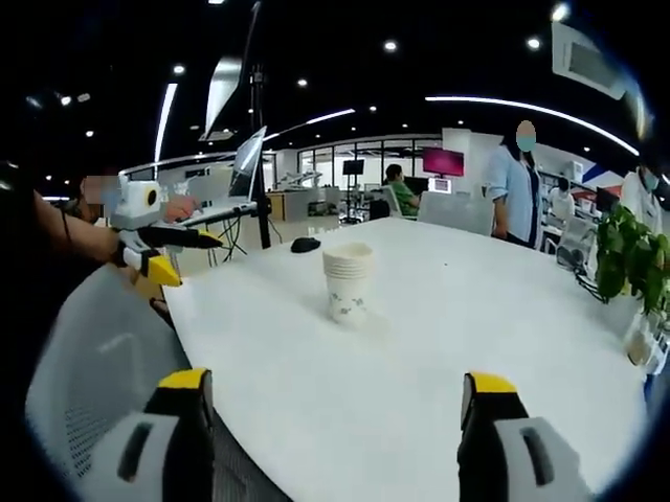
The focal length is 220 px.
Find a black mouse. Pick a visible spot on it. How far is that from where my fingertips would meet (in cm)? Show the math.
Where the fingertips would meet: at (354, 356), depth: about 12.8 cm
Black mouse: at (304, 245), depth: about 66.9 cm
Ahead = object depth - fingertip depth = 66.9 - 12.8 = 54.1 cm
Right of the fingertips: about -11.1 cm
Down from the fingertips: about -12.2 cm
Total distance = sqrt(ahead^2 + right^2 + down^2) = sqrt(54.1^2 + (-11.1)^2 + (-12.2)^2) = 56.6 cm
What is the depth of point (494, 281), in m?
0.46
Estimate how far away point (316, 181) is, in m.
5.19
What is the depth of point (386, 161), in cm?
492.7
